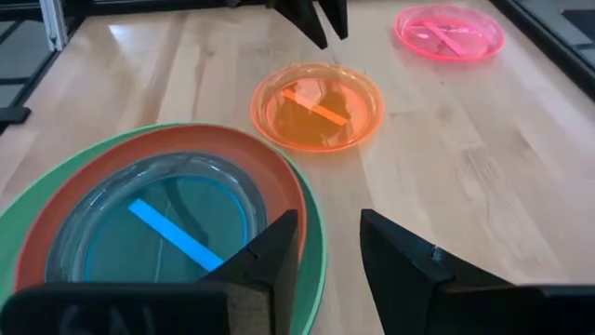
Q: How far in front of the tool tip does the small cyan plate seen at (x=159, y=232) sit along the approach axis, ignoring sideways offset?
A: Approximately 109 millimetres.
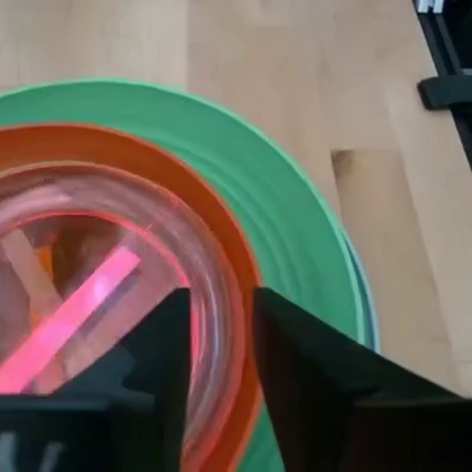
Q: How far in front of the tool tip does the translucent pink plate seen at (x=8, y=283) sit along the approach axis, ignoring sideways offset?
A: Approximately 77 millimetres.
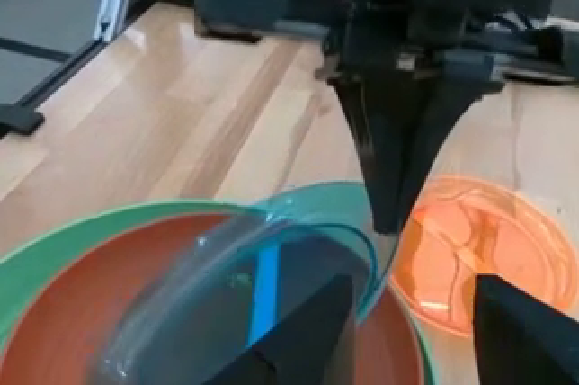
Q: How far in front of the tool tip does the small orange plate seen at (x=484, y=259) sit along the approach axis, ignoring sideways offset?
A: Approximately 291 millimetres.
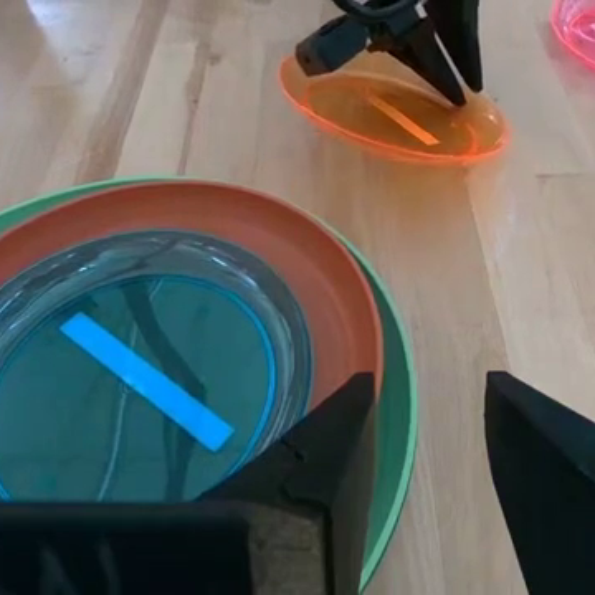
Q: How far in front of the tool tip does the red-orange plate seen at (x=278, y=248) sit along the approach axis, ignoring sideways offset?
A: Approximately 152 millimetres.
